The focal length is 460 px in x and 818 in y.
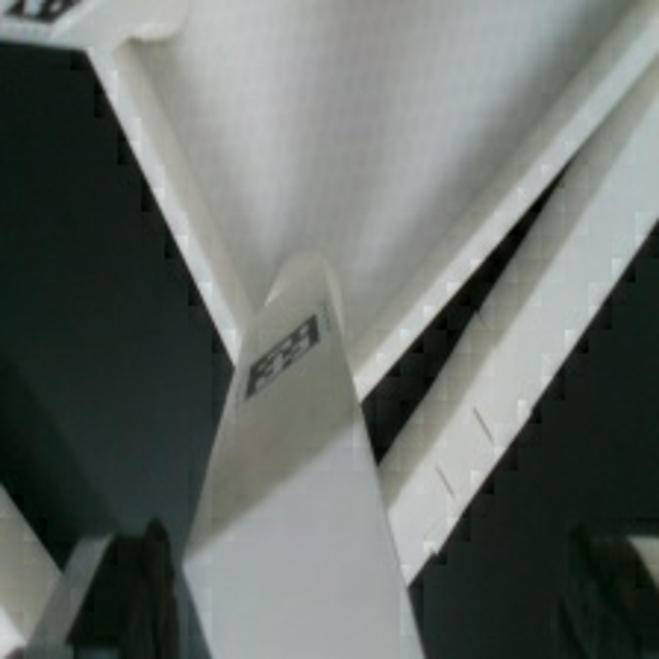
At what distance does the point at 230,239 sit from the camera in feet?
0.677

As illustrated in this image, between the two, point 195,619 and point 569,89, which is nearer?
point 569,89

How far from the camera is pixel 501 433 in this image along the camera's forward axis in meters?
0.184

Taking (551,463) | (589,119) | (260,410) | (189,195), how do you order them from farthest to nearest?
(551,463) → (189,195) → (589,119) → (260,410)

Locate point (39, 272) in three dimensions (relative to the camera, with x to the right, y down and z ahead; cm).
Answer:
(-13.5, -1.3, 21.4)

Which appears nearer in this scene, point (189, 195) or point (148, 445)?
point (189, 195)

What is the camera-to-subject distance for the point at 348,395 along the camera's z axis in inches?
3.20

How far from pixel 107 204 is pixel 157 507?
85mm

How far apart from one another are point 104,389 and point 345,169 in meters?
0.129

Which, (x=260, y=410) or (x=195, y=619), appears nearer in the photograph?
(x=260, y=410)

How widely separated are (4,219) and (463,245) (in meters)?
0.202

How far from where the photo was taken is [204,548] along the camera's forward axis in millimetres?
74

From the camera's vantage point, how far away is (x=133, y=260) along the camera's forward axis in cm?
21.2

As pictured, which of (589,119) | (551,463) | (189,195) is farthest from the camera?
(551,463)

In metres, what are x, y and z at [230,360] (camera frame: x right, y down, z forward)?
(-0.048, 0.010, 0.218)

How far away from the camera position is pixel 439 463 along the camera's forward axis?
0.188 m

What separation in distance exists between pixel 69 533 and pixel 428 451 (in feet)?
0.590

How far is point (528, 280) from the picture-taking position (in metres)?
0.183

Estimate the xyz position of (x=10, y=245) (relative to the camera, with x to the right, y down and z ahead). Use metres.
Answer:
(-0.148, -0.020, 0.212)

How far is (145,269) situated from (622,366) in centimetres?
21.8

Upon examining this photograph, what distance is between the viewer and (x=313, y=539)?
0.242ft

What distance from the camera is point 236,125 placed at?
0.652 feet

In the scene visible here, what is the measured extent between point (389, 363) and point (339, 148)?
5.7cm
